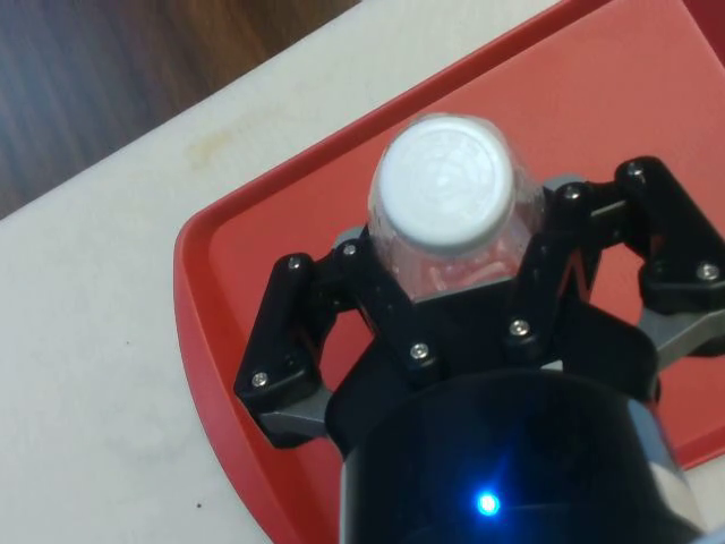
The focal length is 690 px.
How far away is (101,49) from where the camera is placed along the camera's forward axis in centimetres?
51.0

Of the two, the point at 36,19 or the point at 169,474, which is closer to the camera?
the point at 169,474

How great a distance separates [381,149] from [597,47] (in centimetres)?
13.8

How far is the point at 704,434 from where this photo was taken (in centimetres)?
37.4

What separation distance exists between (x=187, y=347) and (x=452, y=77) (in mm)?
228

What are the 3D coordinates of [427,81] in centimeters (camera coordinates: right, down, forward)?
(3.8, -12.2, 41.3)

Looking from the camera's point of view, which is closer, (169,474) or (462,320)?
(462,320)

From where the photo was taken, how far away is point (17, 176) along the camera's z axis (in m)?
0.517

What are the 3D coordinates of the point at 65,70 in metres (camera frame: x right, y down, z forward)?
(-0.222, -0.159, 0.517)

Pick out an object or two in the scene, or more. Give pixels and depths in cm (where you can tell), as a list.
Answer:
- tray [255, 266]: 44.3 cm
- white cap [442, 183]

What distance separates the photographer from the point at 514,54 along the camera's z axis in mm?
412

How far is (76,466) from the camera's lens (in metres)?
0.463

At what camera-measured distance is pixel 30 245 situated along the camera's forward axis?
1.586ft

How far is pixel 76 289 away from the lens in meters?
0.472

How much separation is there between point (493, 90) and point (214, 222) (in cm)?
19.3

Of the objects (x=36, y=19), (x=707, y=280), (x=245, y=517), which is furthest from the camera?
(x=36, y=19)

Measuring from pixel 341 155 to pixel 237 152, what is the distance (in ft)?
0.235

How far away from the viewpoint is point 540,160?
407 mm
